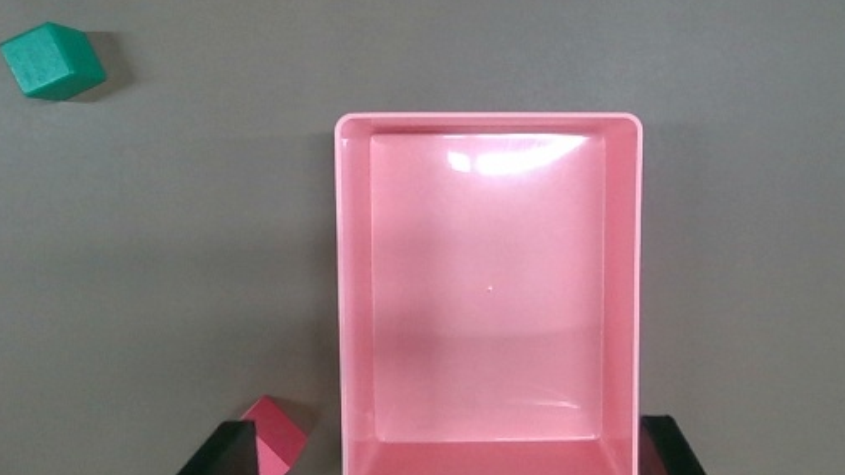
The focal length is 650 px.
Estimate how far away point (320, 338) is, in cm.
61.1
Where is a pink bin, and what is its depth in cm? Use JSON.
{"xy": [491, 224], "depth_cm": 60.4}
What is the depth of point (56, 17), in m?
0.587
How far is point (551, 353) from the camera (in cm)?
61.3
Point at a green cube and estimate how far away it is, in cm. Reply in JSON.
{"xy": [51, 57], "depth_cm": 54.3}
